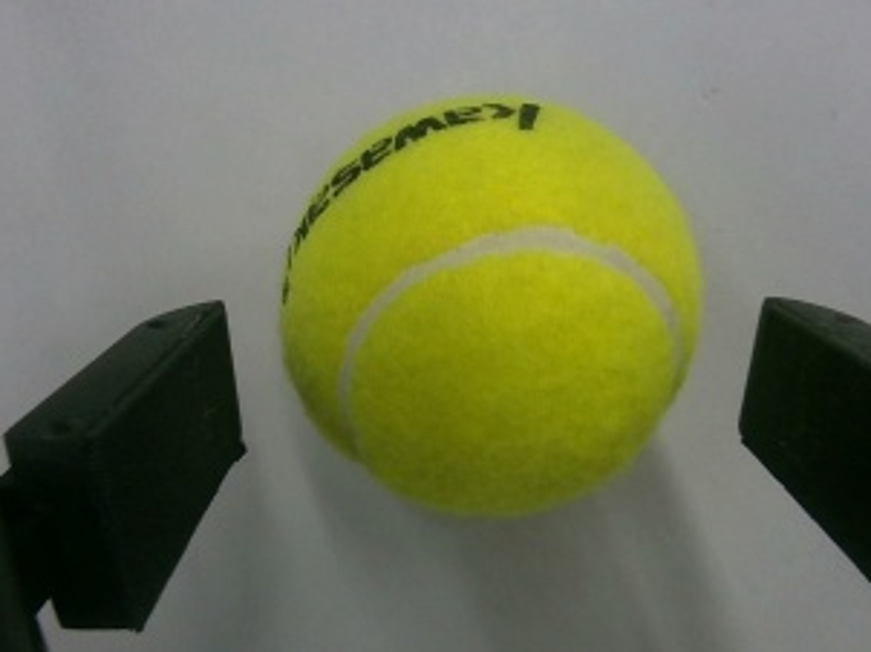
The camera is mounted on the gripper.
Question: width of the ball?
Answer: 5.7 cm or so.

